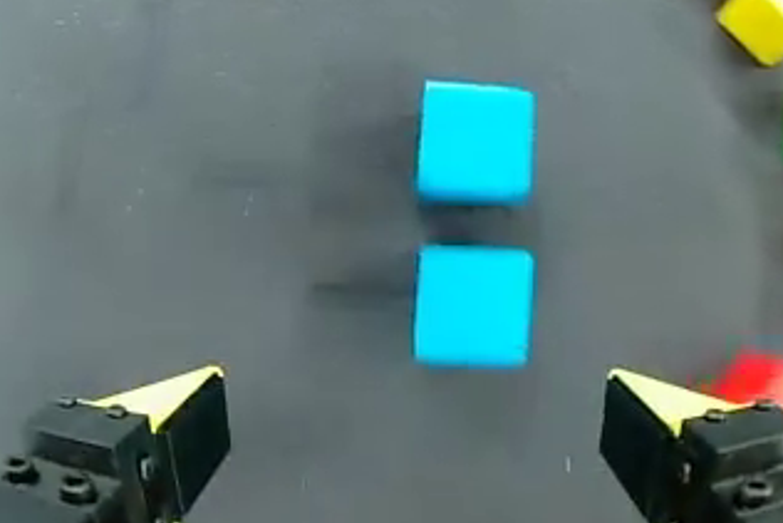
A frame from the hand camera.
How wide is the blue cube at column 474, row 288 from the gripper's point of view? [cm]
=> 3.1 cm wide.
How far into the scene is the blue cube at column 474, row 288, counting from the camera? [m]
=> It's roughly 0.139 m from the lens.
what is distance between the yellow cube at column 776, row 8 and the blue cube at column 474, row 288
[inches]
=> Around 6.0 in, point to point.
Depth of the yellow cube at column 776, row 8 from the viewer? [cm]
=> It's 15.1 cm away.
